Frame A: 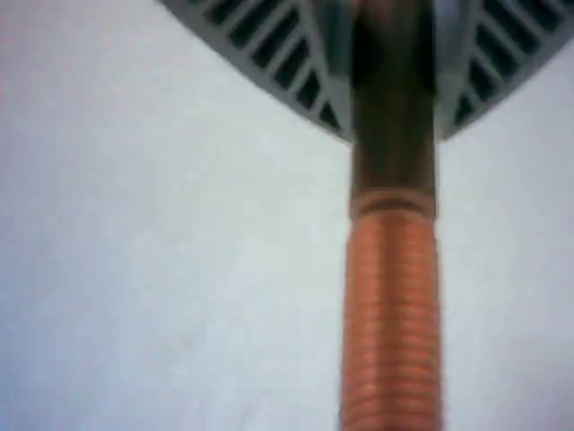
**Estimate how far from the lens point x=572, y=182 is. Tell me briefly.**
It's roughly 0.188 metres from the lens.

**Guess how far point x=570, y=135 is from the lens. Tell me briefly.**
Maybe 0.176 metres.

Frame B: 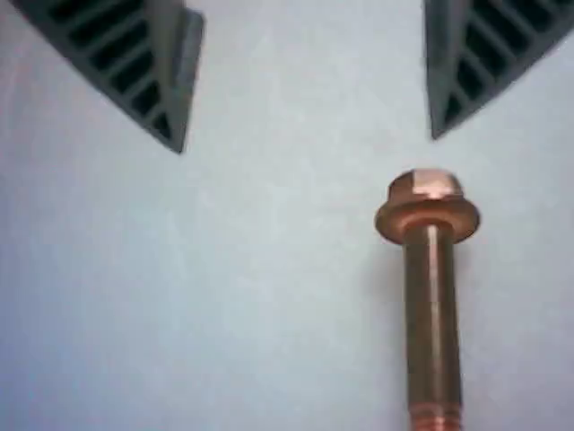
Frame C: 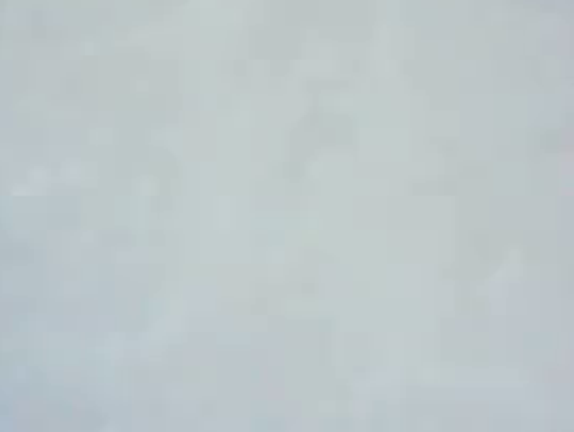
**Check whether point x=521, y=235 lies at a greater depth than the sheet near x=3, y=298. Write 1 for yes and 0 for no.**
1

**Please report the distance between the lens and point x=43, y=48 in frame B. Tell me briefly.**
Roughly 0.161 metres from the viewpoint.

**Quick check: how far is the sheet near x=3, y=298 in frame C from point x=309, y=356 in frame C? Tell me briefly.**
Somewhere around 0.056 metres.

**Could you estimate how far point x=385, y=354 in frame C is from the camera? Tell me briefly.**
Roughly 0.187 metres from the viewpoint.

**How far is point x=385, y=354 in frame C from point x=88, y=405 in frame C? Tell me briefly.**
Roughly 0.056 metres.

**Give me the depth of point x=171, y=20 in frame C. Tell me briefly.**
Depth: 0.196 metres.

